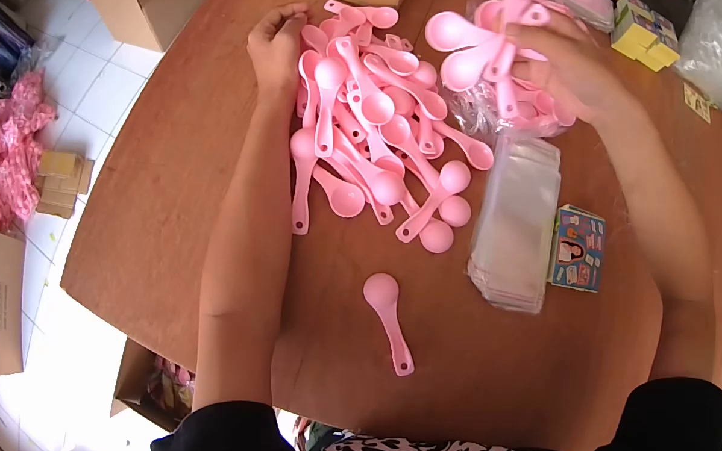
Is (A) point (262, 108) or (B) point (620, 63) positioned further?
(B) point (620, 63)

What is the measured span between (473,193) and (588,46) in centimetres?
22.7

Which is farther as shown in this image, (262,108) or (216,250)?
(262,108)

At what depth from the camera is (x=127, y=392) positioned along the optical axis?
79.5 centimetres

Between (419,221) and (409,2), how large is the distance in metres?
0.35

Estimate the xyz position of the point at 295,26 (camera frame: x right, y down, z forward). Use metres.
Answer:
(-0.079, -0.215, 0.366)

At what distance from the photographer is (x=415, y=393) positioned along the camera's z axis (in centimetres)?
38.1

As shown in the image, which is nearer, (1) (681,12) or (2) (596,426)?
(2) (596,426)

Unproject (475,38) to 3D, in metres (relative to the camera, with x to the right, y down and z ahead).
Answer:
(0.098, -0.164, 0.287)

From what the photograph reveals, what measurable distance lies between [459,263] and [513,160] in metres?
0.14

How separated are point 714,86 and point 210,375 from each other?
0.97 m

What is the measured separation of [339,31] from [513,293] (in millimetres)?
374

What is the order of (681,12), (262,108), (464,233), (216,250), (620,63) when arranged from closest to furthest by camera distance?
(216,250), (262,108), (464,233), (620,63), (681,12)

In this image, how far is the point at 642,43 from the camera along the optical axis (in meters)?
0.47

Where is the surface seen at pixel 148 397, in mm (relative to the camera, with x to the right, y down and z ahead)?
(-662, 538, 921)

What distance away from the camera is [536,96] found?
1.418ft

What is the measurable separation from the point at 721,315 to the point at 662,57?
19.94 inches

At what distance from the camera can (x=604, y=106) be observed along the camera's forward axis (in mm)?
245

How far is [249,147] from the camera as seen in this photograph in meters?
0.36

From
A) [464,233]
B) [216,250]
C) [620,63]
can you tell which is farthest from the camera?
[620,63]

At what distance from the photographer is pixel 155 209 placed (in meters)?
0.39

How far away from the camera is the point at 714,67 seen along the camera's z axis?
0.44 m

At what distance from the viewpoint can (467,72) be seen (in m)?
0.30
